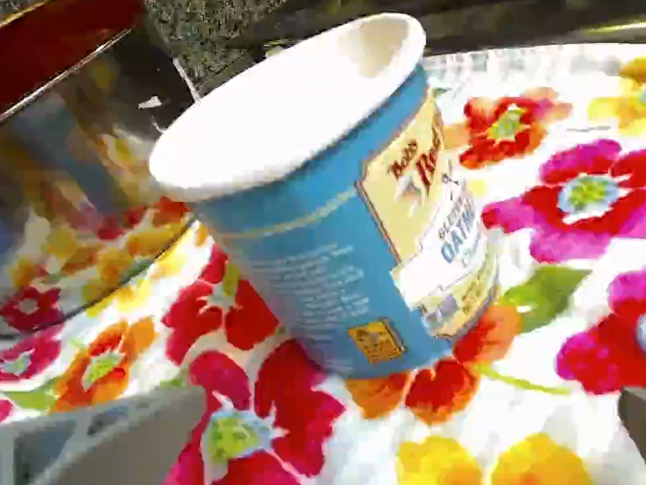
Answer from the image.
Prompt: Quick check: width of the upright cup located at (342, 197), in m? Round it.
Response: 0.07 m

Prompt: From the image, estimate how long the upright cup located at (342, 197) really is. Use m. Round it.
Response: 0.11 m

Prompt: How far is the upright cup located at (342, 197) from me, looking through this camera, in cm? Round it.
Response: 15 cm

